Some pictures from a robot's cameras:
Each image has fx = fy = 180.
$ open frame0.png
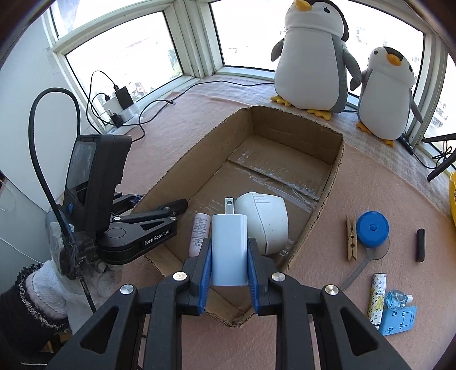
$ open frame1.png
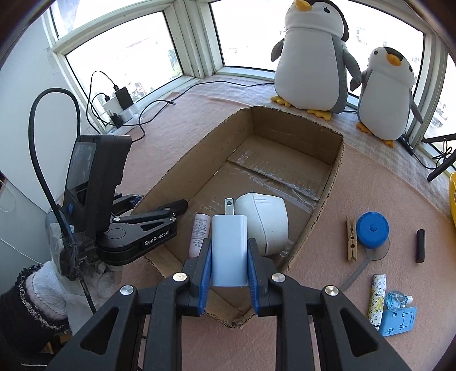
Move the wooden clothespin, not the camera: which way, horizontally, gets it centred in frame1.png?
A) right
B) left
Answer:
B
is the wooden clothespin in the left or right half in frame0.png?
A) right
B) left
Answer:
A
